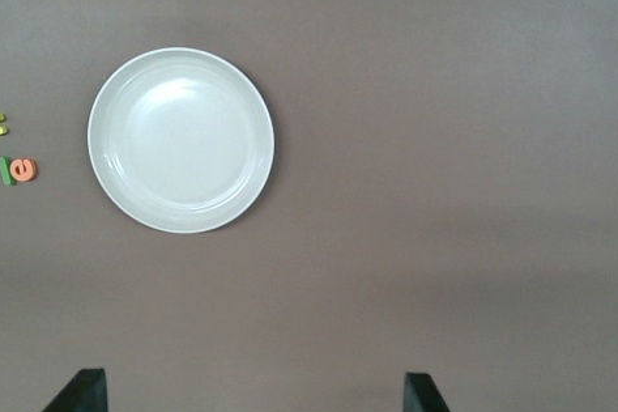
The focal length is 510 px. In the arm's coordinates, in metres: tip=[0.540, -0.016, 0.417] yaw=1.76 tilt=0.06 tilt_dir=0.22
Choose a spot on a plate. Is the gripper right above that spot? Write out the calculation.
Plate: pixel (180, 141)
Where the gripper would land: (279, 186)
Gap right in the image ≈ -0.108 m
Gap up in the image ≈ 0.052 m
Image right, in the arm's axes = (cos(yaw), sin(yaw)) = (cos(1.76), sin(1.76)) = (-0.188, 0.982)
Image up, in the arm's axes = (-sin(yaw), cos(yaw)) = (-0.982, -0.188)
Move = gap right × image right + gap up × image up = -0.108 × (-0.188, 0.982) + 0.052 × (-0.982, -0.188) = (-0.031, -0.116) m
New position = tip + move = (0.540, -0.016) + (-0.031, -0.116) = (0.509, -0.132) m
Distance to move = √((-0.031)² + (-0.116)²) = 0.120 m
Lined up (within 0.02 m)? 0.120 ≥ 0.02, so no
